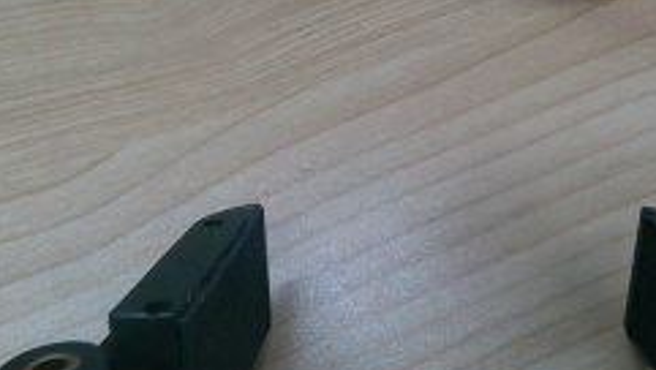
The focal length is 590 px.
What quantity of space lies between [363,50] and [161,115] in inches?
1.89

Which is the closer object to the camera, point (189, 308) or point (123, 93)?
point (189, 308)

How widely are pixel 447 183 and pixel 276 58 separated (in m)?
0.051

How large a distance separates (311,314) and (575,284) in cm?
5.0

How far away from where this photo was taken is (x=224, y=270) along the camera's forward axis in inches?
3.02

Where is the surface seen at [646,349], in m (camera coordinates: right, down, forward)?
(0.054, 0.028, 0.094)

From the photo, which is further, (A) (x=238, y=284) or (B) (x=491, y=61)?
(B) (x=491, y=61)

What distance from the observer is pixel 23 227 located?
0.123 meters

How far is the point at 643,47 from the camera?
13.5 cm

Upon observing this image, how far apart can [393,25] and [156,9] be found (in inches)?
2.32

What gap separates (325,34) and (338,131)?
0.029 meters

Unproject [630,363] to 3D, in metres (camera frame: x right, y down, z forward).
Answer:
(0.053, 0.031, 0.097)

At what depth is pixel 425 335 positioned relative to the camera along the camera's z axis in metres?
0.104

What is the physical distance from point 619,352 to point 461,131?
2.15 inches

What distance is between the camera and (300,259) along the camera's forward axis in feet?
0.375

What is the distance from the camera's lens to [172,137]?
0.433ft

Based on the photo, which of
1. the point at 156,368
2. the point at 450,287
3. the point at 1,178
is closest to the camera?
the point at 156,368

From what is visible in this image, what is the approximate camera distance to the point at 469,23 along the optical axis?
0.143 meters

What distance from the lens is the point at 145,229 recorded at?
0.396 feet

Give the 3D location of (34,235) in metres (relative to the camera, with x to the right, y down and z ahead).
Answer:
(-0.057, 0.010, 0.122)

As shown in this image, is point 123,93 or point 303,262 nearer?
point 303,262

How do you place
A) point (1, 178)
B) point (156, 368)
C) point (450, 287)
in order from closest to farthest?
point (156, 368) → point (450, 287) → point (1, 178)

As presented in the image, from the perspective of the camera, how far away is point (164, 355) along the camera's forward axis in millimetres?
66
